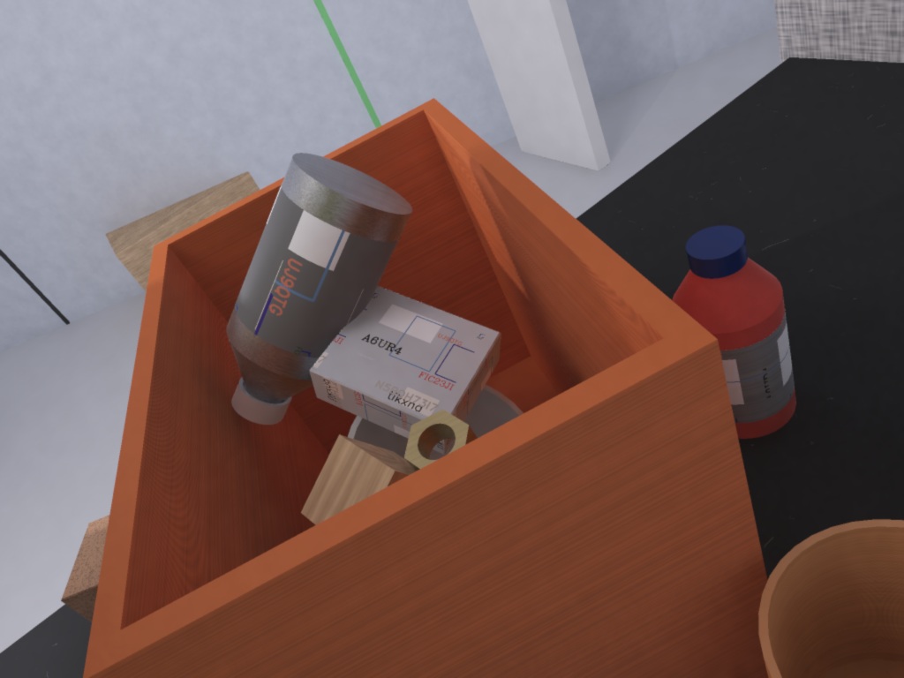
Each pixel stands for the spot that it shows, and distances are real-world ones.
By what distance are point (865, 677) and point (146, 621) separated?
301 millimetres

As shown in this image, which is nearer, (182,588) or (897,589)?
(182,588)

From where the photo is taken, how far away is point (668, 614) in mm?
261

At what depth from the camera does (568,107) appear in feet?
7.76

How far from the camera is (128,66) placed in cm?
266.5

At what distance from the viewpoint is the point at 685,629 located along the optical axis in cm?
27.1

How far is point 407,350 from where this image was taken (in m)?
0.34

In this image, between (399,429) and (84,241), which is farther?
(84,241)

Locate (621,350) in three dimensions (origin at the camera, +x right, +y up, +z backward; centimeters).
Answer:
(6.4, -0.4, -25.7)

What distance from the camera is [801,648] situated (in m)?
0.29

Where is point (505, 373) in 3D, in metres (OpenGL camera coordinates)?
(0.043, -0.028, -0.550)

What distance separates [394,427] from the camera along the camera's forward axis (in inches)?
13.09

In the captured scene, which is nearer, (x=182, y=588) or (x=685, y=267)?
(x=182, y=588)

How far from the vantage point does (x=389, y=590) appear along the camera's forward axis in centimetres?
20.7

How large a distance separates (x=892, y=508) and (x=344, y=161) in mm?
365

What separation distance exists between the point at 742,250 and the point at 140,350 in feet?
1.01

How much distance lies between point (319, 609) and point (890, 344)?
400 mm
